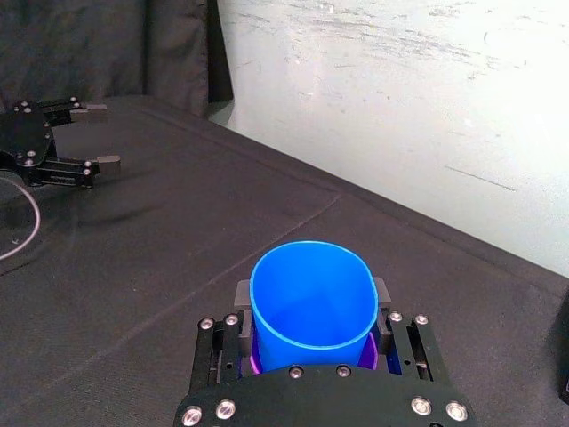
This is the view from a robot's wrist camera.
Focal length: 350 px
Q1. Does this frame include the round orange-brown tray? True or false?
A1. false

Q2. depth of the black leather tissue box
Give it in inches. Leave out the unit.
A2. not in view

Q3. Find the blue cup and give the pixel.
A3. (311, 310)

